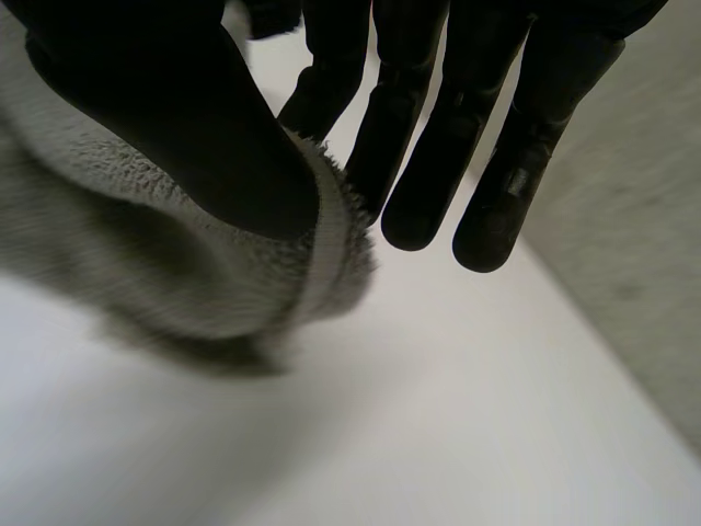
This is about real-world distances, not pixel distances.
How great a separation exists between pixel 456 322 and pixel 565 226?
0.33 m

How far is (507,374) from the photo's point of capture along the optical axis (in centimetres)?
41.2

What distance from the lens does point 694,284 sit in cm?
53.3

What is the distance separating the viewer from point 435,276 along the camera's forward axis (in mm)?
445

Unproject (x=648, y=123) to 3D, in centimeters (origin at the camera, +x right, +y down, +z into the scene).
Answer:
(39.4, -17.7, 55.7)

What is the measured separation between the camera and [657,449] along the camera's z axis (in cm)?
51.3

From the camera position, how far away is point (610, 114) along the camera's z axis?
0.59 meters

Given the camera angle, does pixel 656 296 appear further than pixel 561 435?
Yes

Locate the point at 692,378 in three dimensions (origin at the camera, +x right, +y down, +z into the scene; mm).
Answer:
(436, 150, 539)

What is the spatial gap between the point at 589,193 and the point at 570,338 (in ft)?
0.70

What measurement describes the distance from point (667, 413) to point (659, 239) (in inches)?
8.96

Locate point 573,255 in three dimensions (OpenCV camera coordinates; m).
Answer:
(0.331, -0.005, 0.628)

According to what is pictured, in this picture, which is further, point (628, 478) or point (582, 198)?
point (582, 198)

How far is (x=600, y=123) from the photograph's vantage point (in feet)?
1.95

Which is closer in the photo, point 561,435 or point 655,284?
point 561,435

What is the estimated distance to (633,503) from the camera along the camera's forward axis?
424 millimetres

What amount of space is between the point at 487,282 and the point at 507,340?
0.08 metres

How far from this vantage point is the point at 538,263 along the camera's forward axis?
0.65 metres

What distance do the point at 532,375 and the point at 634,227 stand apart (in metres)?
0.29

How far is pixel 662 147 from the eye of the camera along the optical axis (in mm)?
549
